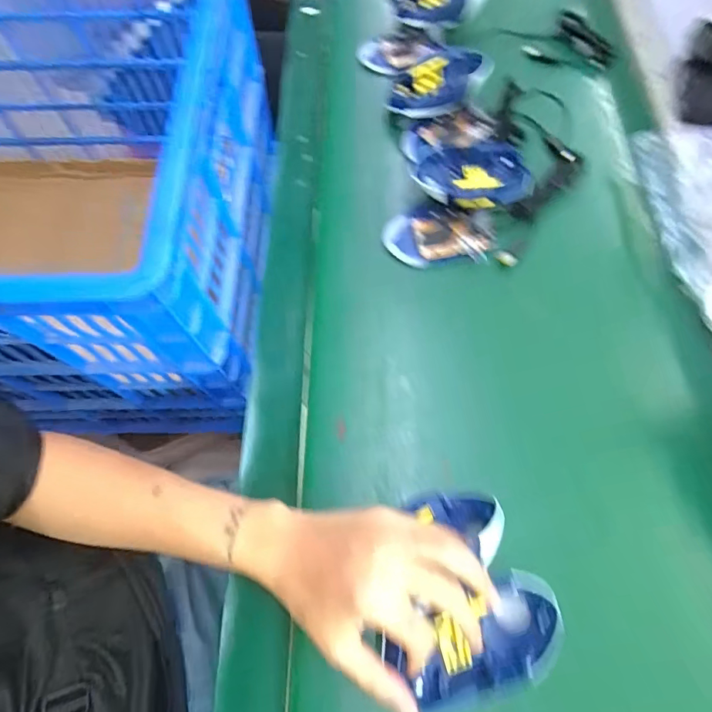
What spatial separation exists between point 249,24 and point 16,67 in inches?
13.38

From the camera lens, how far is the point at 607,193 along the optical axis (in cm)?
48.0

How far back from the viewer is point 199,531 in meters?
0.307

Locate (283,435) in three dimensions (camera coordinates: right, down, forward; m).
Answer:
(-0.063, 0.069, 0.378)

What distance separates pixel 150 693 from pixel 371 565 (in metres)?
0.222

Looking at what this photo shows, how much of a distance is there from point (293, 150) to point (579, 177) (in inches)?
12.40

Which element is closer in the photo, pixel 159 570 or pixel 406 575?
pixel 406 575

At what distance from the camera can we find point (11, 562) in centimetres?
32.9

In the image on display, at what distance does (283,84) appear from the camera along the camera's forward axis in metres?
0.557

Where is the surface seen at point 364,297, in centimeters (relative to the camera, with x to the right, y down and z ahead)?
(0.9, -6.1, 45.2)

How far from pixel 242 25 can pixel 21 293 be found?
0.422 meters

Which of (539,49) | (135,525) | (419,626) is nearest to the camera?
(419,626)

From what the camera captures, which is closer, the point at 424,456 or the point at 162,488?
the point at 162,488

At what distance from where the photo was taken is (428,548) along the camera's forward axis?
10.99 inches

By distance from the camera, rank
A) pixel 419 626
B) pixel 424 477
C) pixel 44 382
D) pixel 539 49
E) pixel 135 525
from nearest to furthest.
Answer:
pixel 419 626 → pixel 135 525 → pixel 424 477 → pixel 44 382 → pixel 539 49

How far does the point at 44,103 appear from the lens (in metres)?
0.637

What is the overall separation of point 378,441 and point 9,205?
85.8 cm

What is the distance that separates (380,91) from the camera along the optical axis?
1.751 feet

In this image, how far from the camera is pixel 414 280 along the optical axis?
45.5 centimetres

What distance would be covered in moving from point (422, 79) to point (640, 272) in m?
0.337

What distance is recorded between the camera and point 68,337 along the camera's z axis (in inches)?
14.24

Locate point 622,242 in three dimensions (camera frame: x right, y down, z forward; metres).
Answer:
(0.301, -0.129, 0.495)

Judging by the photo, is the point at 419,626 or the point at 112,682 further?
the point at 112,682
